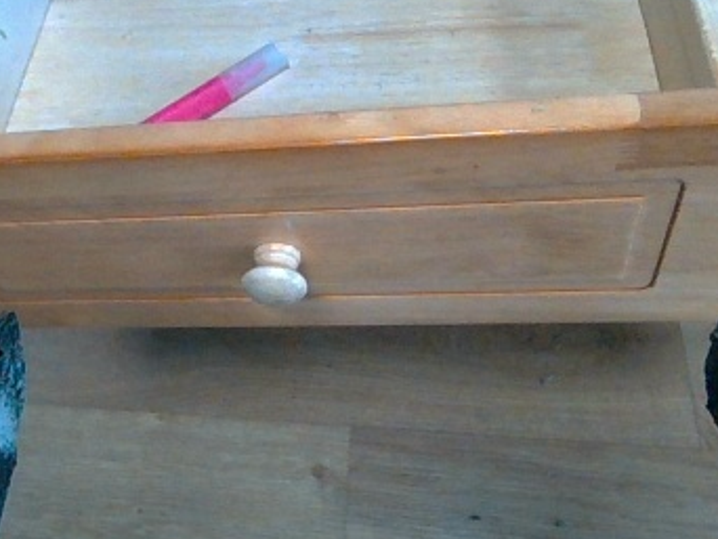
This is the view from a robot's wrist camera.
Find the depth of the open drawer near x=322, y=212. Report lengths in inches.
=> 12.0 inches.
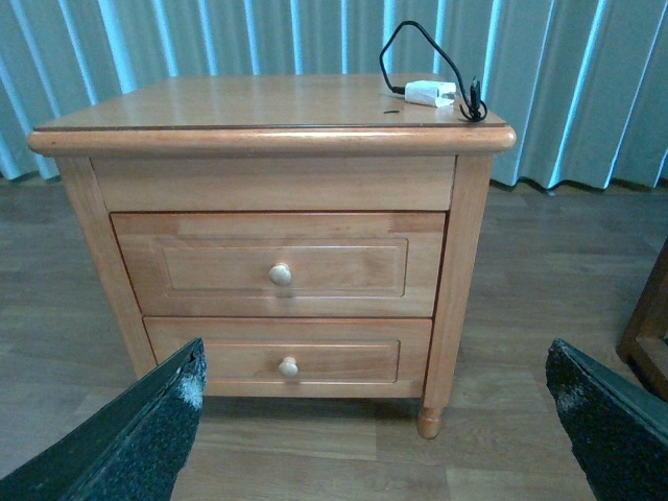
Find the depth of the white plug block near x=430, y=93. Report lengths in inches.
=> 18.5 inches.
